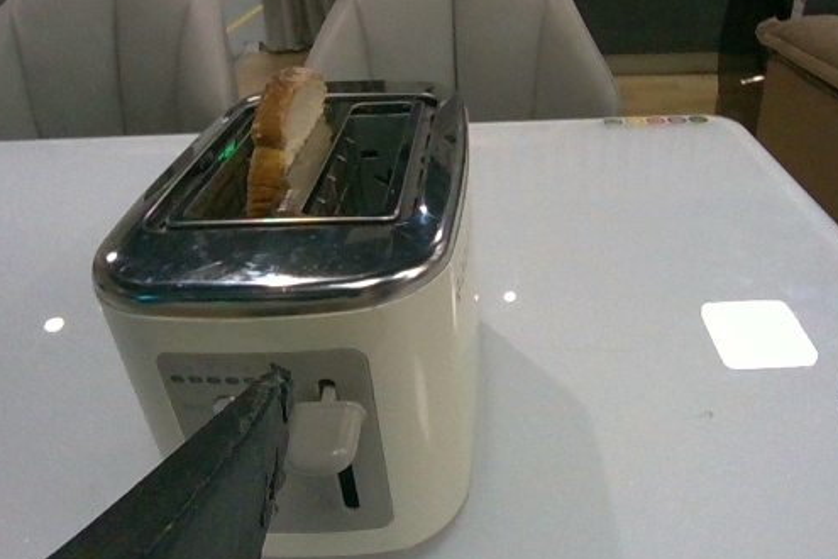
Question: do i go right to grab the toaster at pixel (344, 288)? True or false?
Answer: false

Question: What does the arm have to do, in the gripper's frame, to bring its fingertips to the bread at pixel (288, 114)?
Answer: In the tool frame, the offset from the fingertips to the bread at pixel (288, 114) is 0.105 m left, 0.048 m down and 0.236 m forward.

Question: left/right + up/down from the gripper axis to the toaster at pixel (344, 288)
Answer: It's 0.060 m left and 0.076 m down in the gripper's frame.

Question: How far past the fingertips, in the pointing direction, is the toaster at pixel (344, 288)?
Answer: Around 0.128 m forward.

